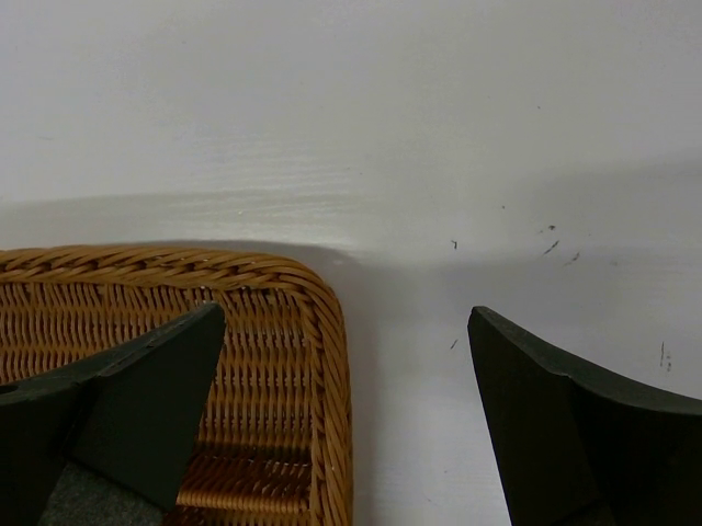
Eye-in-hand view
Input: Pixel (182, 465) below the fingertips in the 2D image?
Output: yes
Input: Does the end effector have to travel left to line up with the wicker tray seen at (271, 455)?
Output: yes
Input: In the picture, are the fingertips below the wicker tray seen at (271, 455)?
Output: no
